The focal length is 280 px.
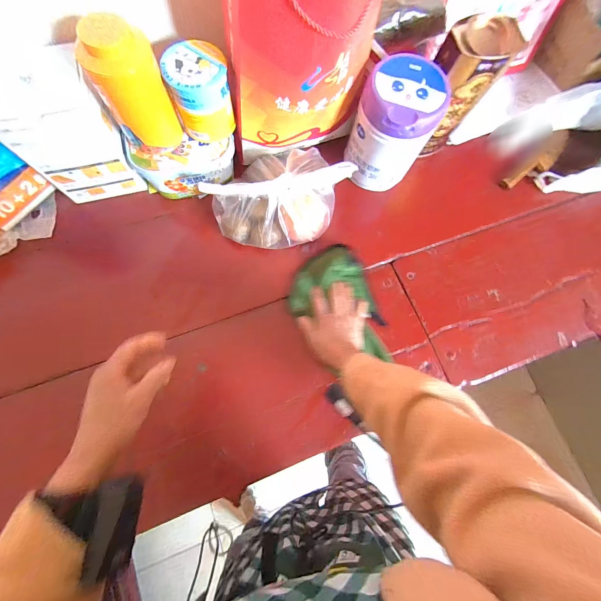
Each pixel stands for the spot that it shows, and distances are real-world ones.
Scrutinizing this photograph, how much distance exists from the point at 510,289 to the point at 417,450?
43.1cm

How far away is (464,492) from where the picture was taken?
0.22m

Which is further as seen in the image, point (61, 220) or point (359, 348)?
point (61, 220)

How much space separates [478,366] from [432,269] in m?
0.20

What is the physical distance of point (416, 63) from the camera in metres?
0.44

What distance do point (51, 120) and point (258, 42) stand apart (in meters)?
0.33

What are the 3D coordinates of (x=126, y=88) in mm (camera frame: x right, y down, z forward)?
(-239, -292, 380)

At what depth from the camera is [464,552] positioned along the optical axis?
197 mm

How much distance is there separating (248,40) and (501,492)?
1.753 feet

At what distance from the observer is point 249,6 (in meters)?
0.31

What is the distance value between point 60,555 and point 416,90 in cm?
68.0

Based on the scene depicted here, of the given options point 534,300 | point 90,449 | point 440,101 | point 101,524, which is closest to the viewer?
point 101,524

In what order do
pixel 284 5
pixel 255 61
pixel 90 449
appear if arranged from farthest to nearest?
pixel 255 61 > pixel 284 5 > pixel 90 449

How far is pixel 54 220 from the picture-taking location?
1.762ft

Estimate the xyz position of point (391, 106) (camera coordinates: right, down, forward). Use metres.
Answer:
(0.138, -0.296, 0.422)

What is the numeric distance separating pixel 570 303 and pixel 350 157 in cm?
51.6

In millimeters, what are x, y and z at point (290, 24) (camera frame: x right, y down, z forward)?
(-11, -308, 308)

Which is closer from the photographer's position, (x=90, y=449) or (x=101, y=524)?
(x=101, y=524)

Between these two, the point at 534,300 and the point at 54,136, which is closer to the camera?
the point at 54,136

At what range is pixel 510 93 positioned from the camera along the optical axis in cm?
64.8

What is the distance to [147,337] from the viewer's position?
330 millimetres

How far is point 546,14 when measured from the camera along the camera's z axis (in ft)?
1.91

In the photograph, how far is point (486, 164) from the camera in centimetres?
65.3
